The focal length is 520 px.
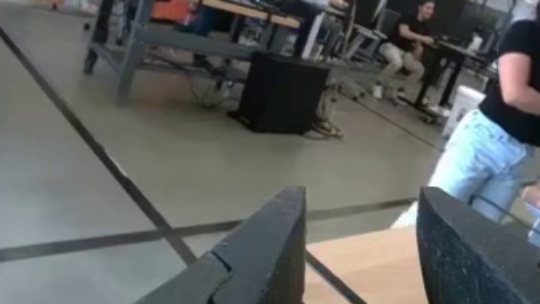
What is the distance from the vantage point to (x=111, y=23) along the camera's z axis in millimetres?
4078

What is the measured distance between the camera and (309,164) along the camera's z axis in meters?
3.797

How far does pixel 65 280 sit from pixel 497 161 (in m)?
1.702

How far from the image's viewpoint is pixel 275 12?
13.325ft

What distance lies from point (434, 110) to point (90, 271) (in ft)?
15.931

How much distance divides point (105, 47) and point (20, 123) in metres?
1.200

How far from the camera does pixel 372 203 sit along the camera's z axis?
3481 millimetres

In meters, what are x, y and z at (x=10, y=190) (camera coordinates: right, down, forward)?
(-1.092, 0.159, 2.330)

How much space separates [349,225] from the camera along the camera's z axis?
3.052m

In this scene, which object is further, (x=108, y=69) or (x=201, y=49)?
(x=108, y=69)

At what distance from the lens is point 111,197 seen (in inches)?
99.59

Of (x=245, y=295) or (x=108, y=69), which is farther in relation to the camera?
(x=108, y=69)

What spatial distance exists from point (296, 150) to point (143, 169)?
138.9 centimetres

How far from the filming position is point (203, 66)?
4.325 meters

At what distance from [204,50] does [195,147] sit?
877 millimetres

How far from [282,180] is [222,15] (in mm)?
1560

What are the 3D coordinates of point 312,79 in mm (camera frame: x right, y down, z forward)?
(356, -595, 4235)

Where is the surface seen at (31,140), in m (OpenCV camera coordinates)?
(-1.211, -0.063, 2.786)

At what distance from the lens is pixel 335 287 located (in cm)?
45.0

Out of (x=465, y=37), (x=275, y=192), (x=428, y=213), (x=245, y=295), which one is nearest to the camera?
(x=245, y=295)

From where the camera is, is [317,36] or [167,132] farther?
[317,36]

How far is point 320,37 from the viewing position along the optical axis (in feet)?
16.825

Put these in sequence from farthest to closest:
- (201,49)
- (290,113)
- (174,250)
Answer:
(290,113), (201,49), (174,250)
